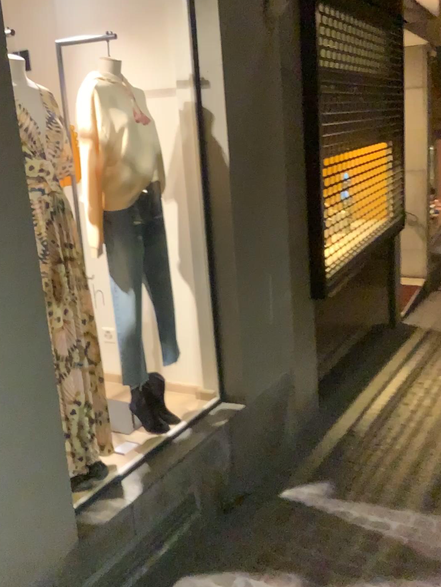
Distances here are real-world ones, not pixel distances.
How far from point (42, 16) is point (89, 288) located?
160 centimetres

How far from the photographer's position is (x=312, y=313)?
4254mm

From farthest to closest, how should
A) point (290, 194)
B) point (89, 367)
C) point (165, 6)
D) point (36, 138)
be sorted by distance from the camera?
point (290, 194) → point (165, 6) → point (89, 367) → point (36, 138)

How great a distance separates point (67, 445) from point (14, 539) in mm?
555

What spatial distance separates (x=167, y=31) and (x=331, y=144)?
1568 millimetres

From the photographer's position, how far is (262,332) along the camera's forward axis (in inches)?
136

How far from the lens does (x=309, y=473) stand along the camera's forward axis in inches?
139

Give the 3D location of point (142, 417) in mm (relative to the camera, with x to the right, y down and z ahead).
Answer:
(-355, 569, 3074)

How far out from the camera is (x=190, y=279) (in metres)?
3.35

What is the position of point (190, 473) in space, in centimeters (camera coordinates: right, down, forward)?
(-13, 79, 294)

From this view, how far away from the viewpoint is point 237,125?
124 inches

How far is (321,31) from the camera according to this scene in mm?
4006

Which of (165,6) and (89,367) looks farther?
(165,6)

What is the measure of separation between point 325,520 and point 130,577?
95 centimetres

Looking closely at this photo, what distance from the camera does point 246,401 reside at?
340cm

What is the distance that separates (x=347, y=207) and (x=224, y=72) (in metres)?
1.96

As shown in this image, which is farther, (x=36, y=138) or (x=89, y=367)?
(x=89, y=367)

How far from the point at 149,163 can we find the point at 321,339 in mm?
2369

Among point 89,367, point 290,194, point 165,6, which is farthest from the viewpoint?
point 290,194

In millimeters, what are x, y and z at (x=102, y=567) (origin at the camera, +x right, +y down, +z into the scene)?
(-420, 976, 2383)

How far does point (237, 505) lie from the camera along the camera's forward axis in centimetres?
320

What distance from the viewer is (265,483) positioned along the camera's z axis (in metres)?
3.44

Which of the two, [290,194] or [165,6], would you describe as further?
[290,194]
